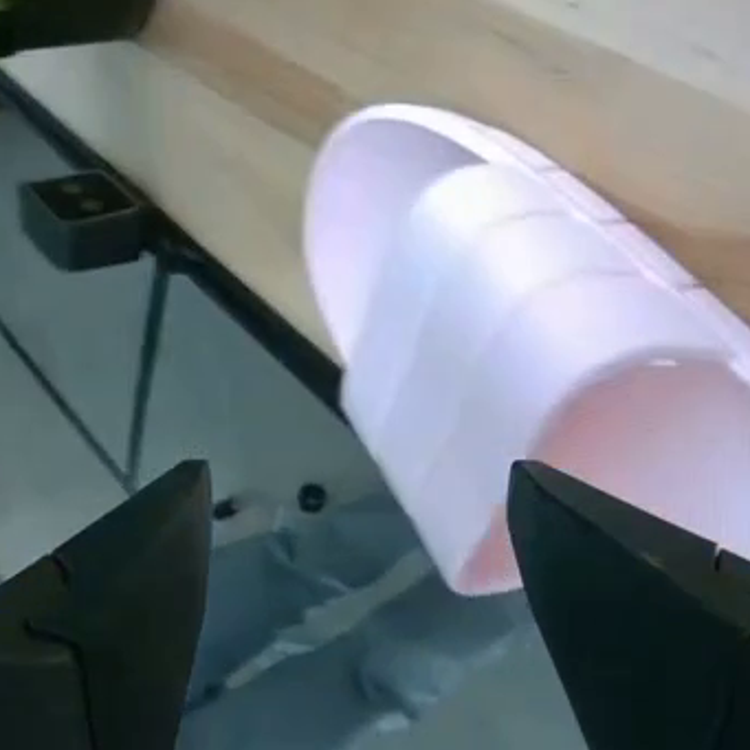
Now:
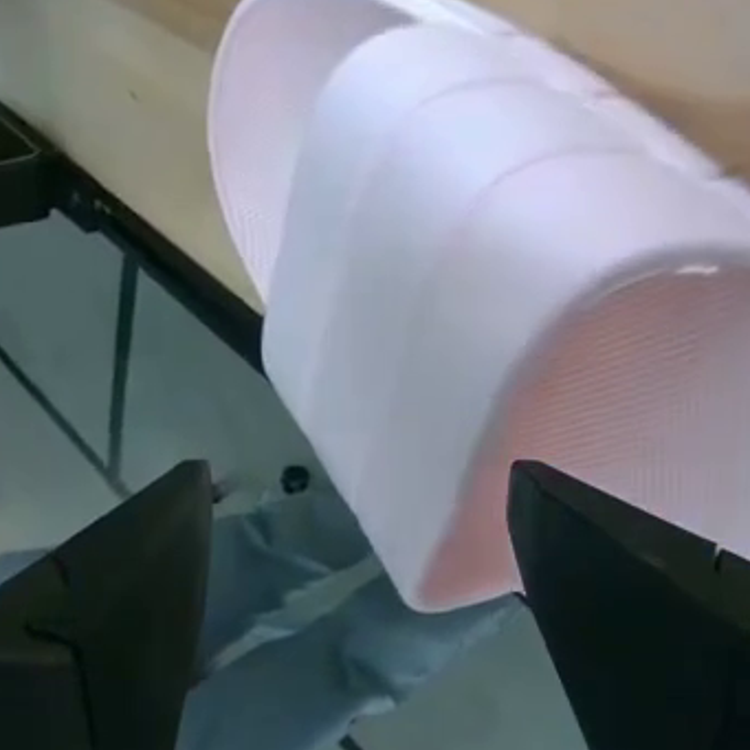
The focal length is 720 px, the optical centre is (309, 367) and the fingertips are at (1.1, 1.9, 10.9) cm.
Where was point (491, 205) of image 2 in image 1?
[527, 310]
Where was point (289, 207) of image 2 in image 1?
[374, 294]
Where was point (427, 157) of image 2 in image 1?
[485, 271]
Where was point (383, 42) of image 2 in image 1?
[459, 177]
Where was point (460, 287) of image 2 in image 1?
[503, 365]
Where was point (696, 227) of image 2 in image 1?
[663, 334]
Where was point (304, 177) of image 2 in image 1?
[388, 274]
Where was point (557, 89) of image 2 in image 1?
[581, 220]
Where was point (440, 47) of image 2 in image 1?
[500, 185]
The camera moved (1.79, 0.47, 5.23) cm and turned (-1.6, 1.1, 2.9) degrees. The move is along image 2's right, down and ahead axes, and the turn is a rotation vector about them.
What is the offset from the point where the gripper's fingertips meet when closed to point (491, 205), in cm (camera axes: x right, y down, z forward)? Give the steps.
In image 1: (527, 310)
Lens distortion: small
Corrected for the turn = (527, 310) rotated by (1.6, -1.1, -2.9) degrees = (509, 280)
Parallax in y = 280 - 205 = 75 px
Pixels from centre = 280 - 367 = -87 px
Depth = (focal length · move down - pixels from centre · move ahead) / parallax = (720 · 0.47 - (-87) · 5.23) / 75 = (338.4 - (-455.01)) / 75 = 793.41 / 75 = 10.6 cm
Right of the camera = (x - centre x) · depth / focal length = (491 - 309) · 10.6 / 720 = 2.7 cm
Down from the camera = (y - centre y) · depth / focal length = (205 - 367) · 10.6 / 720 = -2.4 cm
Offset = (right, down, depth) - fingertips = (2.7, -2.4, 10.6) - (1.1, 1.9, 10.9) = (1.6, -4.3, -0.3) cm
Is that point where the fingertips would close? no
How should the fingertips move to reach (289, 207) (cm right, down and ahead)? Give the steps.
In image 1: (374, 294)
Lens distortion: small
Corrected for the turn = (374, 294) rotated by (1.6, -1.1, -2.9) degrees = (356, 271)
Parallax in x = 356 - 289 = 67 px
Pixels from centre = 356 - 309 = 47 px
Depth = (focal length · move right - pixels from centre · move ahead) / parallax = (720 · 1.79 - 47 · 5.23) / 67 = (1288.8 - 245.81) / 67 = 1042.99 / 67 = 15.6 cm
Right of the camera = (x - centre x) · depth / focal length = (289 - 309) · 15.6 / 720 = -0.4 cm
Down from the camera = (y - centre y) · depth / focal length = (207 - 367) · 15.6 / 720 = -3.5 cm
Offset = (right, down, depth) - fingertips = (-0.4, -3.5, 15.6) - (1.1, 1.9, 10.9) = (-1.5, -5.4, 4.7) cm
Is that point where the fingertips would close? no
